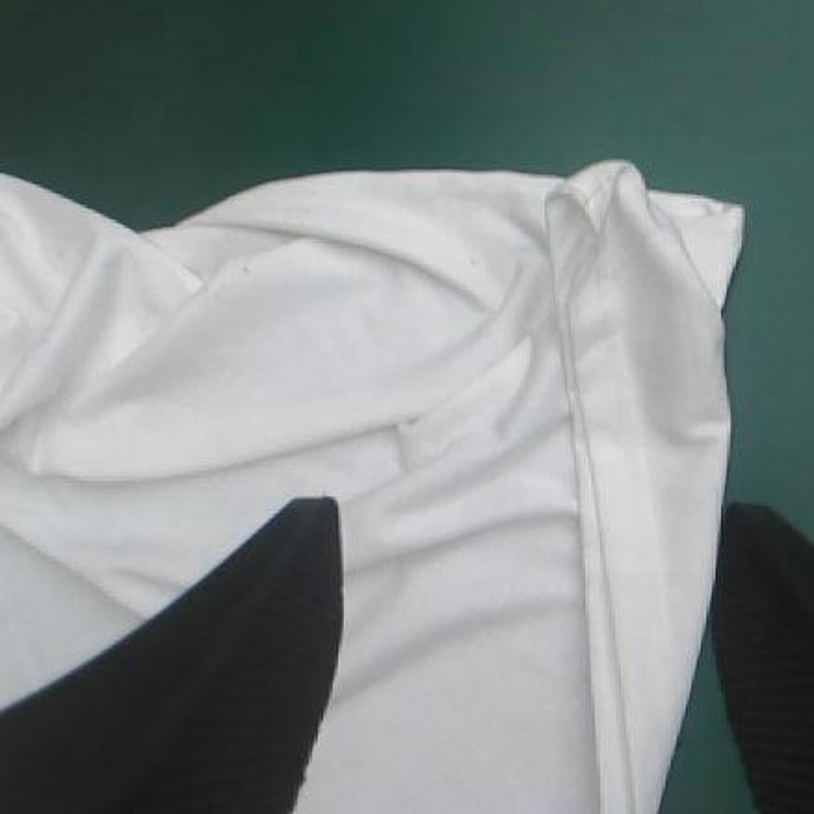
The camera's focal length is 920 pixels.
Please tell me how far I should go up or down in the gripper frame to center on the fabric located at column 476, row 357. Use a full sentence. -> In the tool frame, the vertical correction needed to align with the fabric located at column 476, row 357 is 0.077m down.
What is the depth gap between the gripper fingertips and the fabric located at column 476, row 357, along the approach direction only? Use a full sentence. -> Along the gripper's pointing direction, the fabric located at column 476, row 357 lies ahead of the fingertips by 0.254m.
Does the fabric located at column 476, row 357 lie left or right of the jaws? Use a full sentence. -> Measured against the claw, the fabric located at column 476, row 357 lies left.
